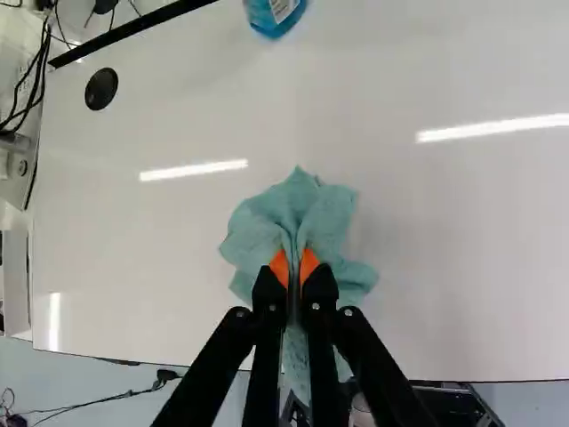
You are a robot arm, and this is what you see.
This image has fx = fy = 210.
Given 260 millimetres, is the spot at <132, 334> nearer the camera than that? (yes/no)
No.
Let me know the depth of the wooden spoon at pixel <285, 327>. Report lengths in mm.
I don't see a wooden spoon.
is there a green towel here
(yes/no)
Yes.
